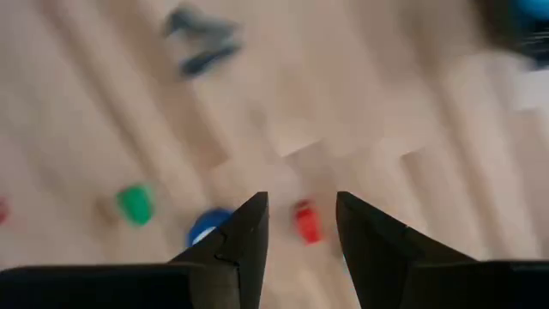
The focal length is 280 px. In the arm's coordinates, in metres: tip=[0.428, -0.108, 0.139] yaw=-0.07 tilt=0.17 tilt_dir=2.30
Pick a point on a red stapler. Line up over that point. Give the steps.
Red stapler: pixel (305, 221)
Where the gripper would land: (311, 137)
Offset right in the picture ≈ -0.002 m
Offset up in the picture ≈ -0.074 m
Picture right, in the arm's axes = (cos(yaw), sin(yaw)) = (cos(-0.07), sin(-0.07)) = (0.998, -0.070)
Picture up, in the arm's axes = (-sin(yaw), cos(yaw)) = (0.070, 0.998)
Move = offset right × picture right + offset up × picture up = -0.002 × (0.998, -0.070) + (-0.074) × (0.070, 0.998) = (-0.007, -0.074) m
Target = tip + move = (0.428, -0.108) + (-0.007, -0.074) = (0.421, -0.182) m
Length of the move = √((-0.007)² + (-0.074)²) = 0.074 m
Lined up already (within 0.02 m)? 0.074 ≥ 0.02, so no
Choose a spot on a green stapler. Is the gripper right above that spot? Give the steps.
Green stapler: pixel (135, 203)
Where the gripper would land: (311, 137)
Offset right in the picture ≈ -0.167 m
Offset up in the picture ≈ -0.066 m
Picture right, in the arm's axes = (cos(yaw), sin(yaw)) = (cos(-0.07), sin(-0.07)) = (0.998, -0.070)
Picture up, in the arm's axes = (-sin(yaw), cos(yaw)) = (0.070, 0.998)
Move = offset right × picture right + offset up × picture up = -0.167 × (0.998, -0.070) + (-0.066) × (0.070, 0.998) = (-0.171, -0.054) m
Target = tip + move = (0.428, -0.108) + (-0.171, -0.054) = (0.257, -0.162) m
Length of the move = √((-0.171)² + (-0.054)²) = 0.179 m
Lined up (within 0.02 m)? 0.179 ≥ 0.02, so no
